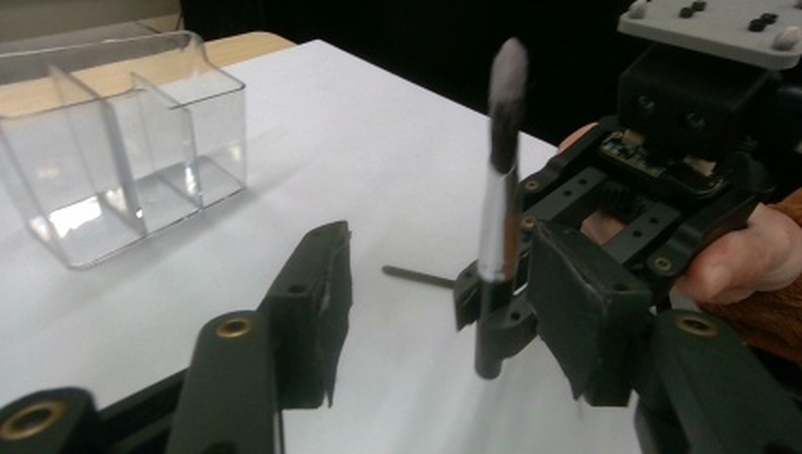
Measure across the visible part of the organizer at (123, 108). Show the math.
True size ≈ 12.0 cm
Edge pixels: (110, 42), (136, 241)
Size in the image = √((136 − 110)² + (241 − 42)²) = 201 px
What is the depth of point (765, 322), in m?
0.223
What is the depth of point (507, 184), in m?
0.102
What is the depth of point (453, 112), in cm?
50.1
